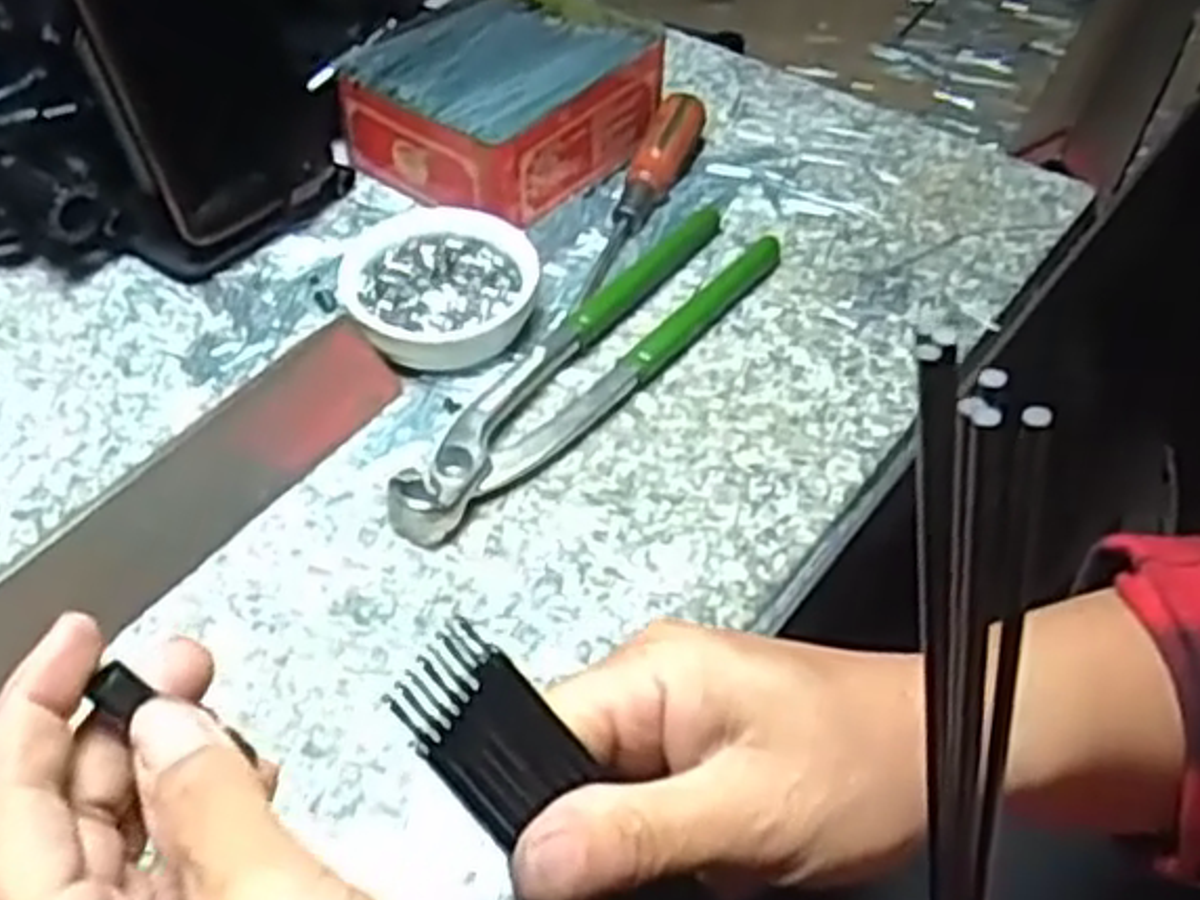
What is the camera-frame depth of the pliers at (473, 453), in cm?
47.6
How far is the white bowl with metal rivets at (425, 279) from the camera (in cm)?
48.8
